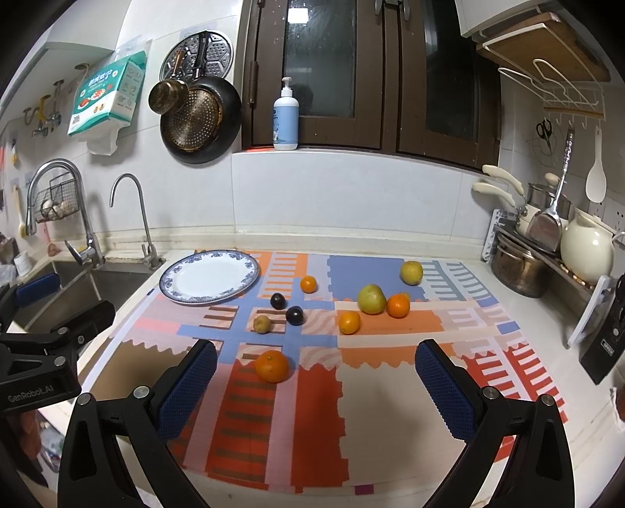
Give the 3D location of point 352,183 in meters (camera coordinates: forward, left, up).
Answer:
(0.537, -0.085, 0.201)

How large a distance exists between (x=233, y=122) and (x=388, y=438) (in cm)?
61.8

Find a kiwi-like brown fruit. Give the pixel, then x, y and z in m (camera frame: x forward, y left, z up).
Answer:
[262, 323], at (0.335, 0.078, -0.079)

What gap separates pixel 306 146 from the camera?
0.553m

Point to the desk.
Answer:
[547, 312]

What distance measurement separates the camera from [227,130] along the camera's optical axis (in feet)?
1.459

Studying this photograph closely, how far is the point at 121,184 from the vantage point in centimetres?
51.2

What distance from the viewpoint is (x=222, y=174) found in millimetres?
522

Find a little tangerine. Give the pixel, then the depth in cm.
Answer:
(308,284), 43.3 cm

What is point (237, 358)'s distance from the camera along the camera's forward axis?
0.969 ft

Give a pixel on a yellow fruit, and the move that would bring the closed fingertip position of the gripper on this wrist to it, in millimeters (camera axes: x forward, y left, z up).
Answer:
(411, 272), offset (327, -189, 29)

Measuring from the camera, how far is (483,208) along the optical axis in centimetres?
55.1

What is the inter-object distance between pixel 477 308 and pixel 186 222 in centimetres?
73.1

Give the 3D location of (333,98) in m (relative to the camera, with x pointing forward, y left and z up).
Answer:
(0.500, -0.042, 0.433)

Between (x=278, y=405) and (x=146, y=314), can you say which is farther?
(x=146, y=314)

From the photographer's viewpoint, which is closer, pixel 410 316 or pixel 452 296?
pixel 410 316

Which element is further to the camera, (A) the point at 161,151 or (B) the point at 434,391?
(A) the point at 161,151

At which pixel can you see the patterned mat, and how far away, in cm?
(375, 394), 25.4 cm

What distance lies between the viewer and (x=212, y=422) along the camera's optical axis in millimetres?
207

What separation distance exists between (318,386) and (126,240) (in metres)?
0.724

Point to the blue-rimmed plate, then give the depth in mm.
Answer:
(209, 277), 467 mm

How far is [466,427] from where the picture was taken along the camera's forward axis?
56mm

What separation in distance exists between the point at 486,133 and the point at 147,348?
952 millimetres
